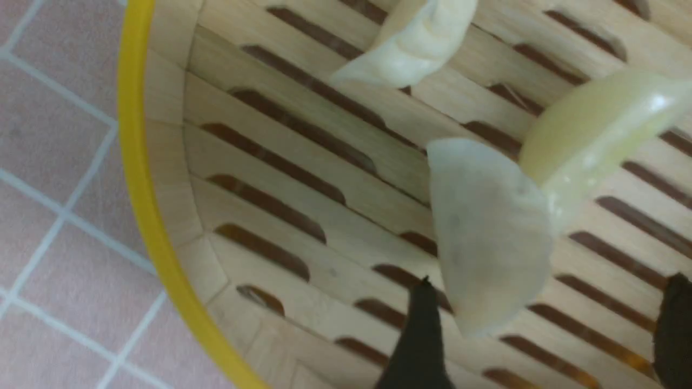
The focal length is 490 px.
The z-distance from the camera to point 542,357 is 169 mm.
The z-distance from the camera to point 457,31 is 144 mm.
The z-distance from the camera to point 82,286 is 186 mm.
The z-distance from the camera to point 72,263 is 185 mm.
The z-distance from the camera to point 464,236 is 141 mm.
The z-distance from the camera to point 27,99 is 178 mm.
